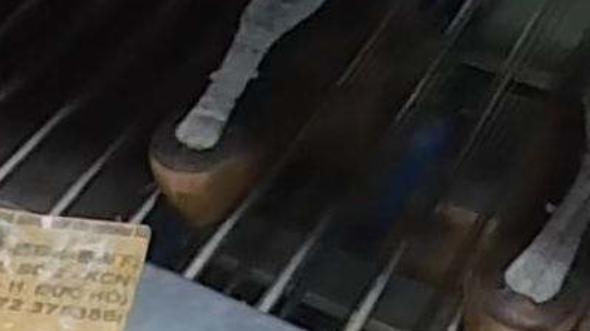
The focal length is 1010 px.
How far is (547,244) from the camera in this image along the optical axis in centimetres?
68.1

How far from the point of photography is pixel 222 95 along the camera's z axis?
2.635 feet

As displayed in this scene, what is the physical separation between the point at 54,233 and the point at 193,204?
10.7 centimetres

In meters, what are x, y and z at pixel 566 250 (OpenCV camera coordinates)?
(0.181, 0.057, 0.677)

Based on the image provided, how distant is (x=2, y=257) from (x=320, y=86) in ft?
1.03

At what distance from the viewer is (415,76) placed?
55.87 inches

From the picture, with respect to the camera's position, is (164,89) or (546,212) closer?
(546,212)

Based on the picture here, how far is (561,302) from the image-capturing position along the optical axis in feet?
2.17

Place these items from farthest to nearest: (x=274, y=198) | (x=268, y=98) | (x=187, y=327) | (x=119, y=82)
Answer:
(x=274, y=198), (x=119, y=82), (x=268, y=98), (x=187, y=327)

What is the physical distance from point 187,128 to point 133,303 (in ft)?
0.53

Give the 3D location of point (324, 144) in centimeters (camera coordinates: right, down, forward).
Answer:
(4.0, -2.8, 135.7)

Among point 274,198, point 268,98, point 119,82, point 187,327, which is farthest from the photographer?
point 274,198

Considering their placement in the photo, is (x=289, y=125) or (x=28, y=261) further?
(x=289, y=125)

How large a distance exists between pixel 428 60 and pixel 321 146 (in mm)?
209

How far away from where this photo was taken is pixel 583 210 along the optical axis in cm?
69.5

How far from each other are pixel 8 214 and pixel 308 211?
0.64 m

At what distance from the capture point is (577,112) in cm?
75.4

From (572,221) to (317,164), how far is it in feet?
2.24

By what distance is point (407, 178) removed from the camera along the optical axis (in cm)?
141.8

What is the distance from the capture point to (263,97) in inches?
32.07

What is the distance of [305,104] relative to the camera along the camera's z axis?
33.69 inches

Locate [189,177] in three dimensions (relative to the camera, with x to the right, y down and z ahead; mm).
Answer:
(-79, 9, 759)

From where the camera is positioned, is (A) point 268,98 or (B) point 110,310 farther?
(A) point 268,98
